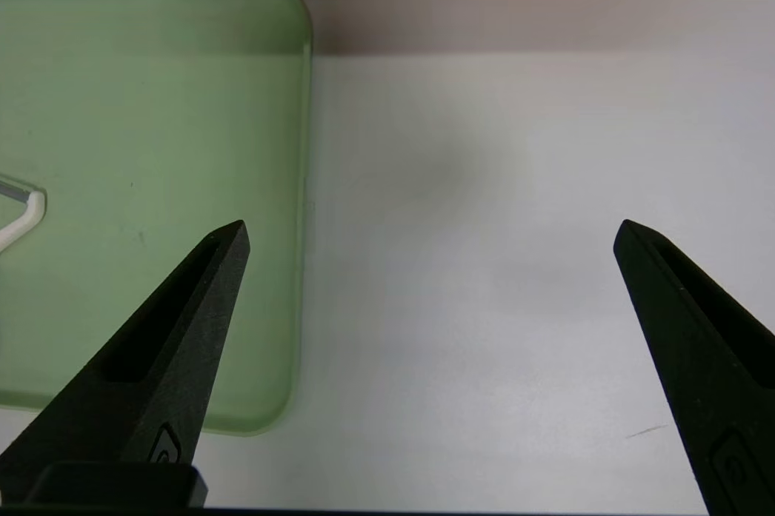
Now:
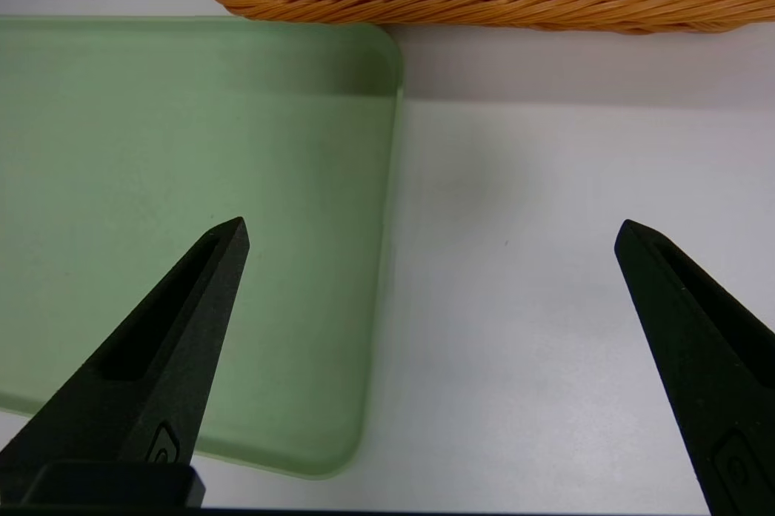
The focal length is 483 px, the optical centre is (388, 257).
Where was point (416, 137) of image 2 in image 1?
[323, 91]
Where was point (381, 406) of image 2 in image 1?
[303, 358]
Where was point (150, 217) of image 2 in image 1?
[57, 185]
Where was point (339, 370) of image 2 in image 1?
[261, 326]
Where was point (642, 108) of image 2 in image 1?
[537, 54]
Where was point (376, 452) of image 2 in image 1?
[302, 404]
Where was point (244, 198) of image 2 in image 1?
[154, 161]
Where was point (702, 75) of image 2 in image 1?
[590, 21]
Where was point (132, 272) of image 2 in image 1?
[44, 244]
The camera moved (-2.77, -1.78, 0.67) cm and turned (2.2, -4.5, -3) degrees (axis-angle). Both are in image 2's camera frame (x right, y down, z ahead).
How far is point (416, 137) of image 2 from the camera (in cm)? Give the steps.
Match in image 1: (323, 91)
Lens distortion: small
Corrected for the turn = (323, 91) rotated by (-2.2, 4.5, 3) degrees = (370, 110)
Parallax in x = 370 - 416 = -46 px
Pixels from centre = 370 - 388 = -18 px
Depth = (focal length × move right - pixels from centre × move ahead) / parallax = (483 × (-2.77) - (-18) × 0.67) / (-46) = (-1337.91 - (-12.06)) / (-46) = -1325.85 / (-46) = 28.8 cm
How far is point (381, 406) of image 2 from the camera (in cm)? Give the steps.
Match in image 1: (303, 358)
Lens distortion: small
Corrected for the turn = (303, 358) rotated by (-2.2, 4.5, 3) degrees = (335, 373)
Parallax in x = 335 - 381 = -46 px
Pixels from centre = 335 - 388 = -53 px
Depth = (focal length × move right - pixels from centre × move ahead) / parallax = (483 × (-2.77) - (-53) × 0.67) / (-46) = (-1337.91 - (-35.51)) / (-46) = -1302.4 / (-46) = 28.3 cm
